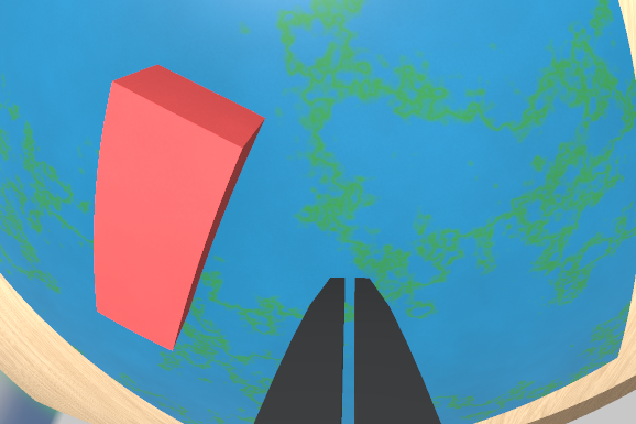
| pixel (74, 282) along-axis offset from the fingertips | 0.3 inches |
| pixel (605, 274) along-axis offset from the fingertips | 0.4 inches |
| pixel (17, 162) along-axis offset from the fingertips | 0.3 inches |
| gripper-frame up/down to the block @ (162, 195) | up 2.0 inches |
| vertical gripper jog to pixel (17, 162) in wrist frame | up 2.1 inches |
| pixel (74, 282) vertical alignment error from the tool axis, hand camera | down 1.1 inches |
